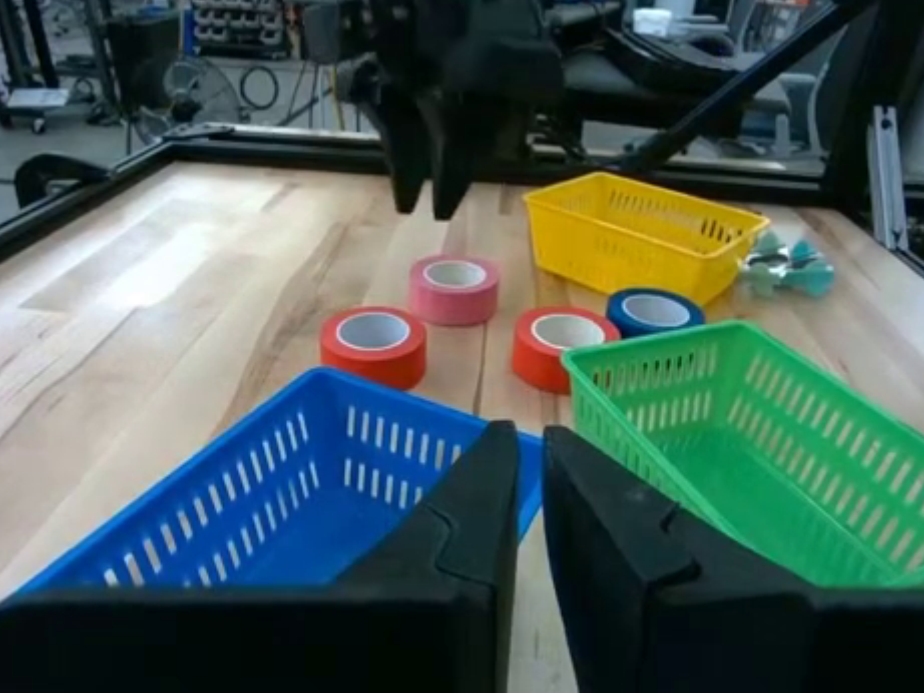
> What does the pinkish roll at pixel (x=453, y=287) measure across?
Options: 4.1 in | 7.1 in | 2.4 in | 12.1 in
2.4 in
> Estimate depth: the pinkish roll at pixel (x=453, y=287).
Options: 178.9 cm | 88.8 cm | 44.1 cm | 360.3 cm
44.1 cm
